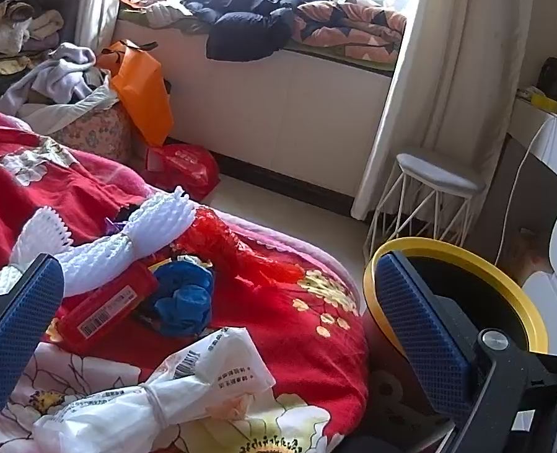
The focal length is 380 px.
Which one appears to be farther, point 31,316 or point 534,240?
point 534,240

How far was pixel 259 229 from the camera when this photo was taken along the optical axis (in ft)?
1.74

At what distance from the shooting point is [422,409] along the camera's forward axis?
0.37 meters

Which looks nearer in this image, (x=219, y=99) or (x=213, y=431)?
(x=213, y=431)

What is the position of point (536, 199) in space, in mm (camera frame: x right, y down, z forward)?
(1090, -53, 1335)

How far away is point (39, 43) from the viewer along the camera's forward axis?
4.475ft

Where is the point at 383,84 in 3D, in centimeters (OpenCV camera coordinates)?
(43.8, -54.9, 142.5)

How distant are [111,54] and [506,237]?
1.89 metres

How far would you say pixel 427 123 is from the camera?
136.3cm

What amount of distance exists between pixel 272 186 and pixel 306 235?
0.36 meters

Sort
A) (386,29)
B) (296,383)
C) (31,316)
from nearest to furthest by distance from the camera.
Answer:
1. (31,316)
2. (296,383)
3. (386,29)

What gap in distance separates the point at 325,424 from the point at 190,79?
5.473 ft

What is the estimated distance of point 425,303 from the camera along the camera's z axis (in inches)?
3.67

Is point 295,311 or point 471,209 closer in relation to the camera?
point 295,311

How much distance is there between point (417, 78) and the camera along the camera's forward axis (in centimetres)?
122.3

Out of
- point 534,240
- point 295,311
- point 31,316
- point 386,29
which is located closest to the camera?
point 31,316

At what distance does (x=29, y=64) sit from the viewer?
4.401 feet

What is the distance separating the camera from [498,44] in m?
1.14

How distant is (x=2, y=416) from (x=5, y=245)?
189 millimetres

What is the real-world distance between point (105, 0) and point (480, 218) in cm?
200.9

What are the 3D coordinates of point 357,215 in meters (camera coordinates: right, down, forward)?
(0.296, -0.033, 1.418)

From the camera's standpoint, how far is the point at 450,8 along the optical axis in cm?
112.3

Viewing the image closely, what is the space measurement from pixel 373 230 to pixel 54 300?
1340 millimetres
